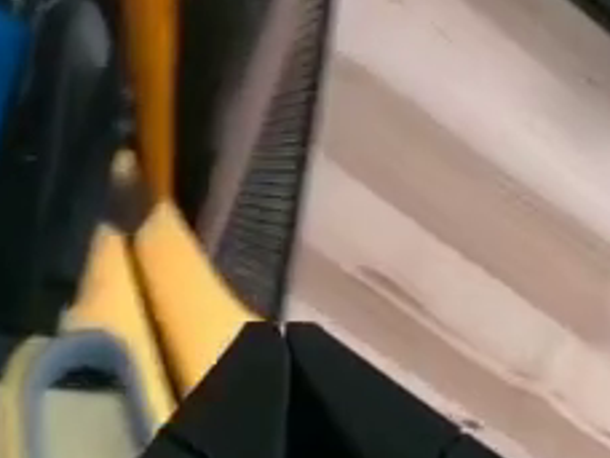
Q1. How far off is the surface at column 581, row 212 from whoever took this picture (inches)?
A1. 12.9

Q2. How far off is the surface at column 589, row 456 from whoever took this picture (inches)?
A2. 13.3

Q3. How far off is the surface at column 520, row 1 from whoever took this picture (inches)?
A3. 12.3

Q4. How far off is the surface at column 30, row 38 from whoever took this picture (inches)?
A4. 9.2

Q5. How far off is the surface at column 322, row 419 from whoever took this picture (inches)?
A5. 3.2

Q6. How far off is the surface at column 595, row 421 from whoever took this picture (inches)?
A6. 13.3

